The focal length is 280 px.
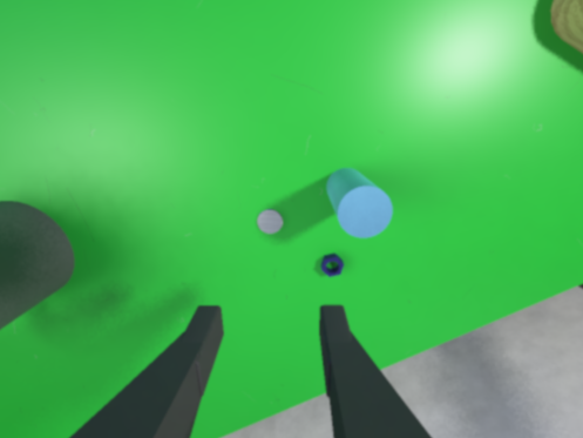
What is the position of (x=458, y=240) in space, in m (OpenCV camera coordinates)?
(0.132, 0.017, 0.226)

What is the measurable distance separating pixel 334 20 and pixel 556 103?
160 mm

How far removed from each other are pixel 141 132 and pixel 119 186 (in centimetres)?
4.7

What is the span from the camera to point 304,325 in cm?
25.6

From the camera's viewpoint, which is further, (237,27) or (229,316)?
(229,316)

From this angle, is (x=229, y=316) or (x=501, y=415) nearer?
(x=229, y=316)

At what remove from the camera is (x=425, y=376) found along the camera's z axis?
593 mm

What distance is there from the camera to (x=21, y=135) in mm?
210

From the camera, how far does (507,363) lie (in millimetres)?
530

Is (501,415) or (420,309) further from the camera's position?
(501,415)

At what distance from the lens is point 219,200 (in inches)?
8.72

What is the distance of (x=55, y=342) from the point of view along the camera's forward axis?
27.0cm

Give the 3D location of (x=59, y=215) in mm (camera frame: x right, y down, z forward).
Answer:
(-188, -3, 229)

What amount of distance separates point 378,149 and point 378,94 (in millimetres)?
37

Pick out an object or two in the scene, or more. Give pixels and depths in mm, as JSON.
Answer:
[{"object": "cylinder", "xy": [358, 203], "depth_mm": 150}, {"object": "nut", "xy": [332, 270], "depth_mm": 233}, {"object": "coin", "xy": [270, 221], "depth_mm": 224}]

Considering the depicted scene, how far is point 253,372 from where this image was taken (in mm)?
274

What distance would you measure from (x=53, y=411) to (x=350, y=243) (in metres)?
0.356

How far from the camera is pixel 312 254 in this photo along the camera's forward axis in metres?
0.234
